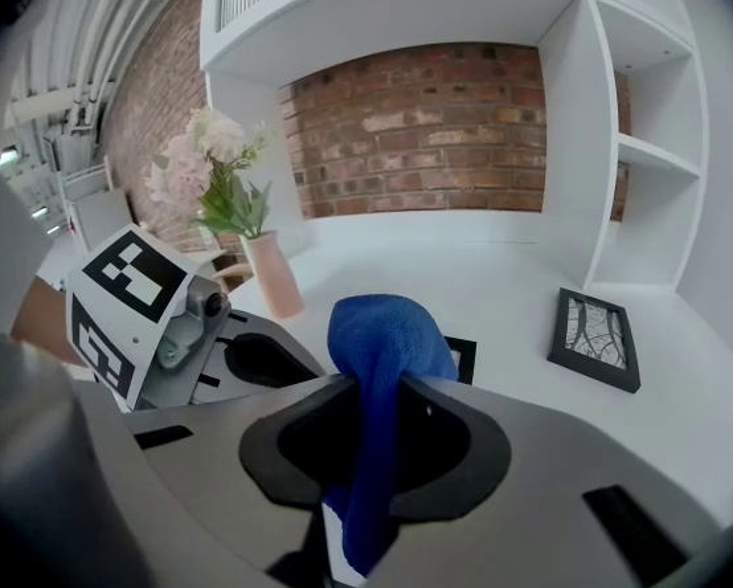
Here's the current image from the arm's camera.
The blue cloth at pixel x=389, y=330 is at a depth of 11.0cm.
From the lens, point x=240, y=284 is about 85.5cm away.
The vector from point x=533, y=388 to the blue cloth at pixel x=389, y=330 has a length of 16.8cm.
